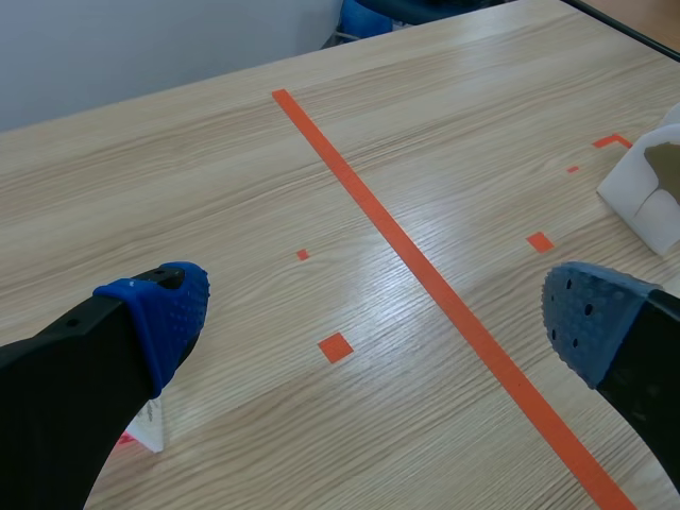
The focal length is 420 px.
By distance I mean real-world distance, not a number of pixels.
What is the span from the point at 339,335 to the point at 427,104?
0.32 m

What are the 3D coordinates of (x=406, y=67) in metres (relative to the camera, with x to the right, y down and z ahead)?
(0.083, -0.259, 0.548)

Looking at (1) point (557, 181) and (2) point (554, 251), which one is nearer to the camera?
(2) point (554, 251)

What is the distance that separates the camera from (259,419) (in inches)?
11.12

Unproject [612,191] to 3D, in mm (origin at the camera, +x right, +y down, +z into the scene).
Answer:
(265, -71, 409)

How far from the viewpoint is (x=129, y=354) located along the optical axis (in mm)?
85

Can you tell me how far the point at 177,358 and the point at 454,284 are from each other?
286 mm

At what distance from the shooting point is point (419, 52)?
1.875 ft

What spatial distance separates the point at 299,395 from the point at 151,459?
0.10 meters

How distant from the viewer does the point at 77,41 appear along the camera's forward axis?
77.2 centimetres

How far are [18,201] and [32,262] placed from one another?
0.08 m

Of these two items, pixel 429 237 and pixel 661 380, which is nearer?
pixel 661 380

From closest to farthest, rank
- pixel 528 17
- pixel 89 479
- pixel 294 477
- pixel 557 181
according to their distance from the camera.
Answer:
pixel 89 479
pixel 294 477
pixel 557 181
pixel 528 17

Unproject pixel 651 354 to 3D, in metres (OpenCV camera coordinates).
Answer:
(0.058, 0.017, 0.077)

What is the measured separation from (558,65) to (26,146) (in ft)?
2.16

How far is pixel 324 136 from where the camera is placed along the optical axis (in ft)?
1.50

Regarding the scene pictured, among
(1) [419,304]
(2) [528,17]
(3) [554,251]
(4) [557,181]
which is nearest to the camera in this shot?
(1) [419,304]

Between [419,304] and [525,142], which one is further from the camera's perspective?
[525,142]

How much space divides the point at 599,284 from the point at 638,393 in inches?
0.89

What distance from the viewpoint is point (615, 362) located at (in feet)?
0.28

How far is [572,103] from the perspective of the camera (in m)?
0.52

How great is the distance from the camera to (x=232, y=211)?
388 mm

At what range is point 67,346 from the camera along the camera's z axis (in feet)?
0.23
